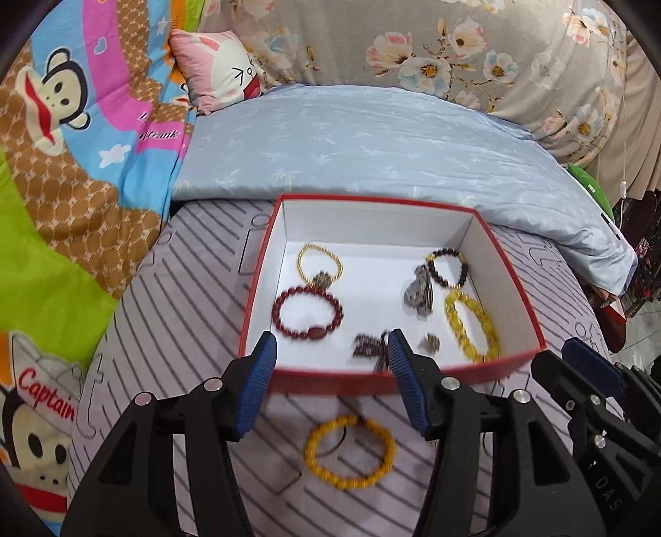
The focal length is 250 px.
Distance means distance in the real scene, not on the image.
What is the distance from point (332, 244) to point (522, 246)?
303mm

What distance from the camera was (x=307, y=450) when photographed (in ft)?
0.493

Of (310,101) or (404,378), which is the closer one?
(404,378)

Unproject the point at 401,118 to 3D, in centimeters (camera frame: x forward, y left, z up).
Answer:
(61.6, -20.3, 42.6)

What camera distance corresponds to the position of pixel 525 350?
6.44 inches

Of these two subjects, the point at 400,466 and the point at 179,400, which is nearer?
the point at 179,400

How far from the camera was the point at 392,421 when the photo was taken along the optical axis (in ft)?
0.557

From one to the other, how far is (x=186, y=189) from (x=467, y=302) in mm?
408

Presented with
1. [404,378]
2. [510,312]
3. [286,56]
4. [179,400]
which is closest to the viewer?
[179,400]

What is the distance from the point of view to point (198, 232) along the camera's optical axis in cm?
30.6

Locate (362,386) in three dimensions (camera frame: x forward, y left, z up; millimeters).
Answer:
(154, -21, -78)

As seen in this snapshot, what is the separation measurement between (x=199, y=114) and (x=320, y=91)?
441mm

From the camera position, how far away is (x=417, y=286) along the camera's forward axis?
24.8cm

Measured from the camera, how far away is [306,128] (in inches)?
19.11

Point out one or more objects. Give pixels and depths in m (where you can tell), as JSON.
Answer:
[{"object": "light blue pillow", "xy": [372, 145], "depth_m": 0.441}, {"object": "small ring", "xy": [430, 343]}, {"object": "watch", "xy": [419, 291], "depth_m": 0.243}, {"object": "red box", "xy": [331, 378], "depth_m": 0.140}, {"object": "yellow bead bracelet", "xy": [349, 452]}, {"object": "cartoon blanket", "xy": [83, 165]}]

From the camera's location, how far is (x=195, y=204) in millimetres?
350

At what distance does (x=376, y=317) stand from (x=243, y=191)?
24.7 centimetres

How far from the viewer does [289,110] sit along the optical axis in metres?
0.604
